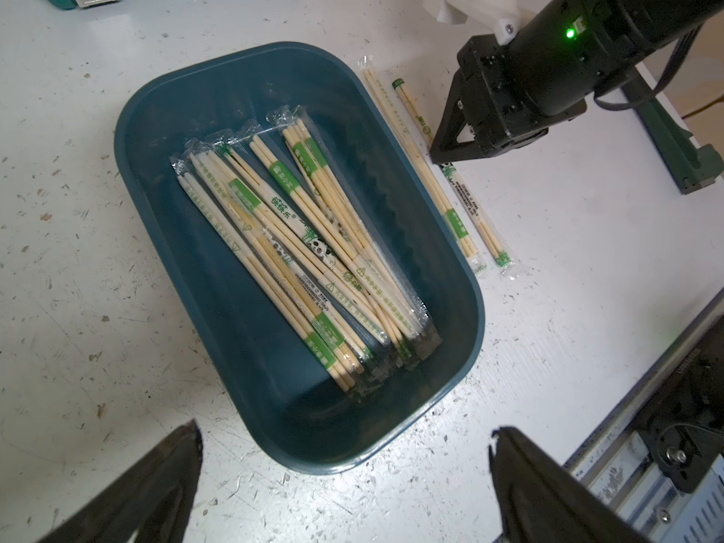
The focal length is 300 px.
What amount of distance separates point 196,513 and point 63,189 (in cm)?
23.0

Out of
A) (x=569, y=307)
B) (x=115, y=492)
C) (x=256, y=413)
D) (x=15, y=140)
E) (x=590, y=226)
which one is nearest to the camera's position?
(x=115, y=492)

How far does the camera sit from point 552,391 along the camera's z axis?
28.3cm

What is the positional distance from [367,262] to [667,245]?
0.368 meters

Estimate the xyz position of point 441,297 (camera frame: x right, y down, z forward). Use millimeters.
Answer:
(61, 19, 238)

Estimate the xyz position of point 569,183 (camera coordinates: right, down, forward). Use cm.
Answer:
(22.7, -9.1, 34.5)

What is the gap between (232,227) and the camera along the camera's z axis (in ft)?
0.748

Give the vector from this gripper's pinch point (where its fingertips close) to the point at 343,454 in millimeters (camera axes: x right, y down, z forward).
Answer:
(-6, 44, 71)

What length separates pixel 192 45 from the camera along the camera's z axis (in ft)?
0.851

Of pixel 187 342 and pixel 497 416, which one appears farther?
pixel 497 416

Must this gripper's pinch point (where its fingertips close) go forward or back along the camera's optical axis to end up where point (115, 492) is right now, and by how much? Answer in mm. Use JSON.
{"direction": "back", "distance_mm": 31}

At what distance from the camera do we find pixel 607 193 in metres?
0.358

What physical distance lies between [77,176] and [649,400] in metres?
0.527

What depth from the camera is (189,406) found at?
20.3 cm

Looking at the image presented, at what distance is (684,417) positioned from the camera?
0.297 metres

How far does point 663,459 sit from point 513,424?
0.145 metres

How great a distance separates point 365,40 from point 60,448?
39.9 cm

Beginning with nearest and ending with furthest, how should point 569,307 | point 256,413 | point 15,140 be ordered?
1. point 256,413
2. point 15,140
3. point 569,307

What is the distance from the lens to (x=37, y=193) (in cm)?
20.3

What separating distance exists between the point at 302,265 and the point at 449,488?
0.199m

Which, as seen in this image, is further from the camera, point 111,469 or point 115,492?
point 111,469

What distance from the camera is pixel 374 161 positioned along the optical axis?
0.787 ft

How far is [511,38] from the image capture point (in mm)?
205

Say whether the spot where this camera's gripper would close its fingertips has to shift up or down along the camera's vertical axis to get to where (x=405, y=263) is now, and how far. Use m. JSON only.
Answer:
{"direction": "up", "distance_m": 0.057}

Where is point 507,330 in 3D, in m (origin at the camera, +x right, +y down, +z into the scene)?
(0.132, 0.050, 0.284)

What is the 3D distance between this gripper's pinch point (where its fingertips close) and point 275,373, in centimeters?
13.9

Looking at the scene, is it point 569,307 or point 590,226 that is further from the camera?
point 590,226
